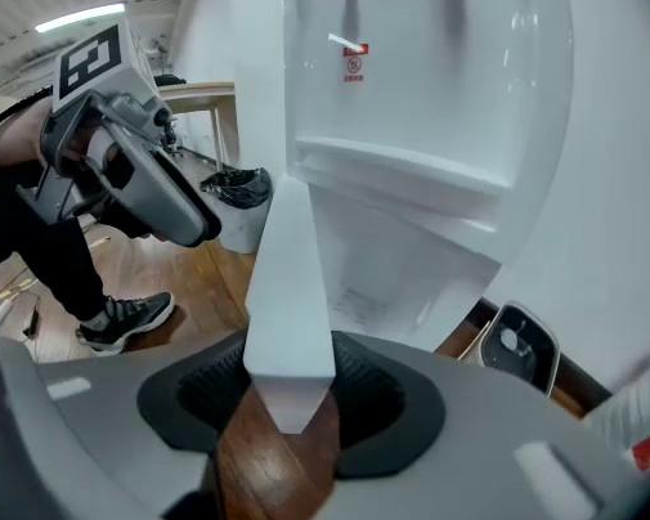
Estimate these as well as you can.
Prompt: For my depth test, please say which of the spot at pixel (129, 349) and the spot at pixel (352, 75) is the farther object.
Response: The spot at pixel (129, 349).

Prompt: Determine the distance from the spot at pixel (129, 349) to the spot at pixel (434, 166). Use centimetres. Round it. Don't use digits.
Response: Seventy-three centimetres.

Prompt: which one is more distant the spot at pixel (267, 346) or the spot at pixel (418, 160)
Response: The spot at pixel (418, 160).

Prompt: From this vantage point, how far off is the spot at pixel (188, 291)? Use centimetres. Round it. Don't use digits.
Response: Fifty-four centimetres.

Prompt: Which sits further from the lens, the spot at pixel (404, 174) or the spot at pixel (434, 166)?
Response: The spot at pixel (404, 174).

Prompt: What distance is there between the spot at pixel (352, 75) and the spot at pixel (404, 174)? Use centimetres. Round it. Don't use digits.
Response: Fourteen centimetres.

